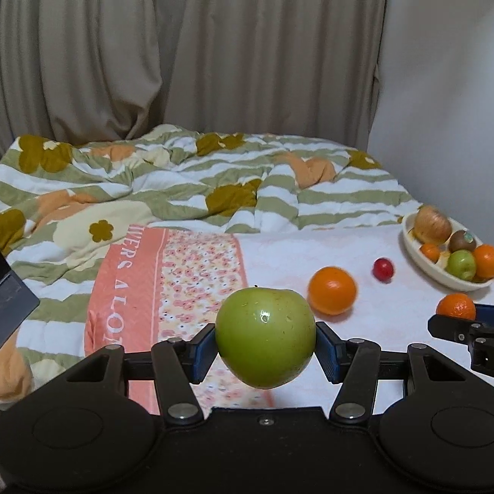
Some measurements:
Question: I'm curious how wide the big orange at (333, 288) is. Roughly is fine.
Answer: 56 mm

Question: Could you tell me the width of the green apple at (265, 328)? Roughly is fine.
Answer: 47 mm

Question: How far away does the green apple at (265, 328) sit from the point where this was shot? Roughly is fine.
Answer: 120 mm

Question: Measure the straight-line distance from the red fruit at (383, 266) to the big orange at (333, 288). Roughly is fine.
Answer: 114 mm

